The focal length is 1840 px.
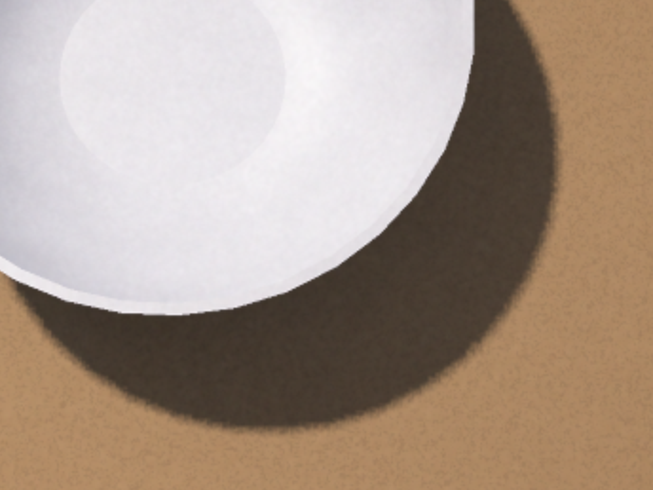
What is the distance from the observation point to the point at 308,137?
0.507 metres

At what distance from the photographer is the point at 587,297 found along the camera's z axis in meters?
0.505

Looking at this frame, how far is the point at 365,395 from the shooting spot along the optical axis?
1.624 feet

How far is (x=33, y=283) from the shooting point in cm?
44.6

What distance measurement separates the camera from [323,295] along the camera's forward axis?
1.645 feet

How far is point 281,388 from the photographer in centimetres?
49.4

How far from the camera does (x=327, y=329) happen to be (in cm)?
49.9

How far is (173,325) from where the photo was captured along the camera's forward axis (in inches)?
19.57
